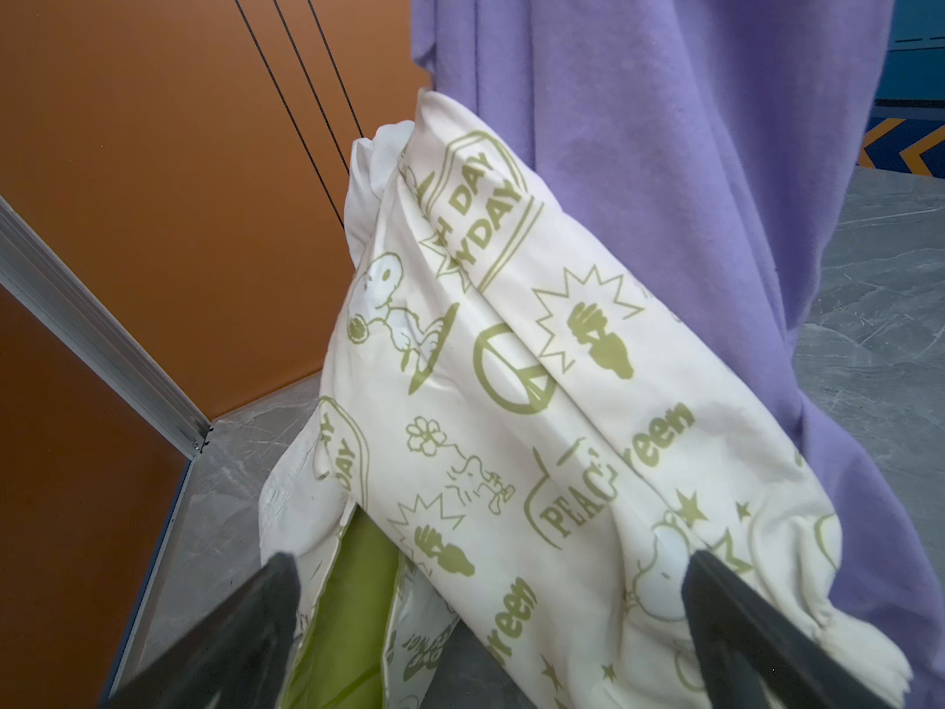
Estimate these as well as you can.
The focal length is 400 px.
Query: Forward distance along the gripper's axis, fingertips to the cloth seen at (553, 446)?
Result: Looking down the gripper's axis, the fingertips are behind the cloth seen at (553, 446) by 0.052 meters.
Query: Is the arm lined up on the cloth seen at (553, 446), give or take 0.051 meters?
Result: Yes.
